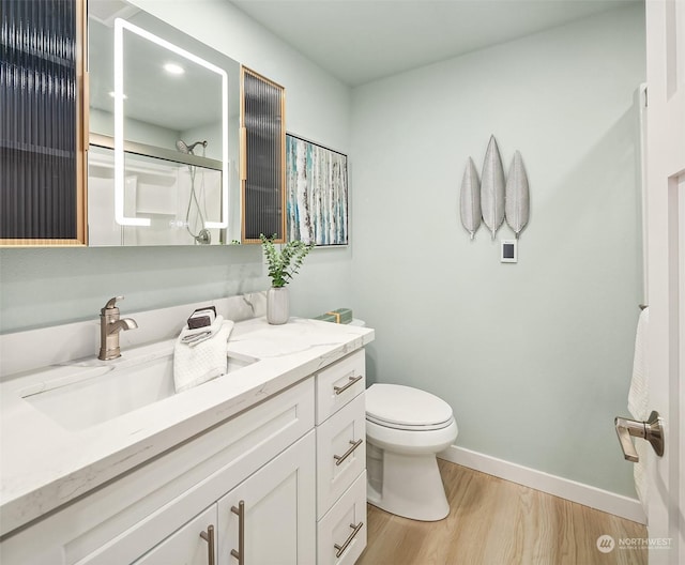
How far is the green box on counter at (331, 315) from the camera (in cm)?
219.3
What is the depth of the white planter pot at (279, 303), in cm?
163.2
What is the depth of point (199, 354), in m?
1.197
